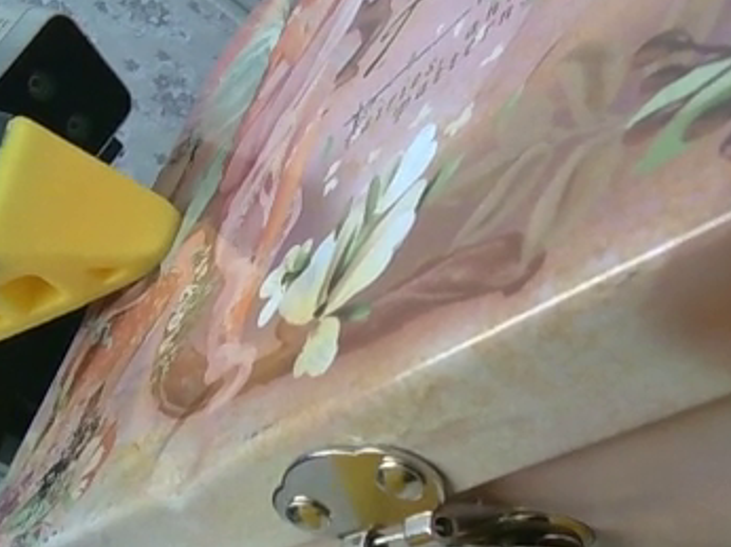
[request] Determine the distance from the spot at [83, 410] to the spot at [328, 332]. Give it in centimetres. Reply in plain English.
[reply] Estimated: 8.5cm.
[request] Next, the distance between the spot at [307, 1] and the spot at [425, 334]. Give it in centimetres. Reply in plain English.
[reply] It comes to 13.8cm.
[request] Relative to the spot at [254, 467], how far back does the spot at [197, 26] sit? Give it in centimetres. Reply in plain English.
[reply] That's about 74.3cm.
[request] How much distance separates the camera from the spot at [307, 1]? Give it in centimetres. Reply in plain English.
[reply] Around 19.1cm.
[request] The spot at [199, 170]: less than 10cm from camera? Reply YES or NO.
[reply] NO
